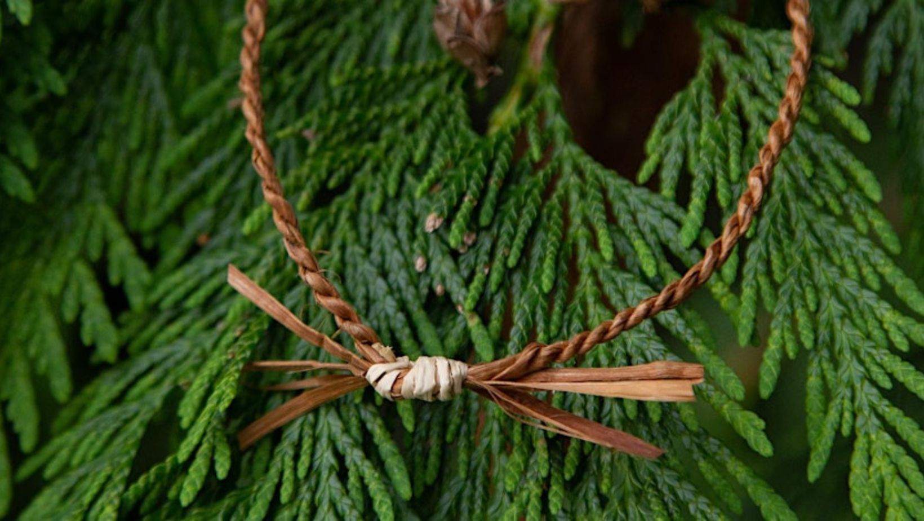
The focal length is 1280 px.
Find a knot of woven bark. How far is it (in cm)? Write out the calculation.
Pixel: (418, 378)
Endpoints: (366, 378), (465, 378)
Apparent span = 465 - 366 = 99 px
Physical span ≈ 1.3 cm
Depth = focal length · physical span / apparent span = 1280 · 1.3 / 99 = 16.8 cm
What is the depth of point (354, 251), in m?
0.196
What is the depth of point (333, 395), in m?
0.180
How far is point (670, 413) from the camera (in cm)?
17.8
